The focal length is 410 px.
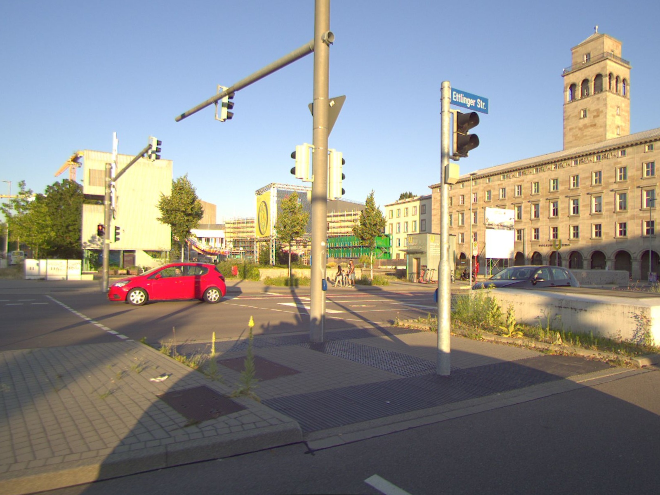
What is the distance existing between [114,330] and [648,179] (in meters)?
73.1

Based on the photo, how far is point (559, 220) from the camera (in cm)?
7098

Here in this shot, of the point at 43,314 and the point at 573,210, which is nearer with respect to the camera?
the point at 43,314

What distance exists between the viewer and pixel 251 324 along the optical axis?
30.7ft

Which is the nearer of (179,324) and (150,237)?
(179,324)

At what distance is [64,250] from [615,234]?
310ft

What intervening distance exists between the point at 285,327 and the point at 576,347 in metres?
5.49

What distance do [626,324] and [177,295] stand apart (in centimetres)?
1276

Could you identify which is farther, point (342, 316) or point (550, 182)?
point (550, 182)

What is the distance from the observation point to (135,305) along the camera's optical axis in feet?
45.2

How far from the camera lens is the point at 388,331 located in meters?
8.43

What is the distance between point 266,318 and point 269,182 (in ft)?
98.8

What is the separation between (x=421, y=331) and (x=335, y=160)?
12.2ft

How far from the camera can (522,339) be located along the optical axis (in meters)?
7.24

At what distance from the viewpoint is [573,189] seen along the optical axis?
6912cm

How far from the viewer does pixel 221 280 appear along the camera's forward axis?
15.1m

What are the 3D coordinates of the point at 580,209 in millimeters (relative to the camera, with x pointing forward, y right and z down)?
(67987, 41700, -6026)

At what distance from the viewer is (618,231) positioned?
63.0 meters

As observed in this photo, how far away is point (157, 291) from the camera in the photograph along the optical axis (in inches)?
548

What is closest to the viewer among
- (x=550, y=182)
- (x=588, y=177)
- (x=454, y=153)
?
(x=454, y=153)

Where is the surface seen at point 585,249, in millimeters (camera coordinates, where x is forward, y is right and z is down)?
(67079, 42052, 331)

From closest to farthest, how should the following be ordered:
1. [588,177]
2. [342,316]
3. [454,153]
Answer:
[454,153], [342,316], [588,177]

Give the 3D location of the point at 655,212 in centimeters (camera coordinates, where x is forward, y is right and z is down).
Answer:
(5880, 4683, -480)
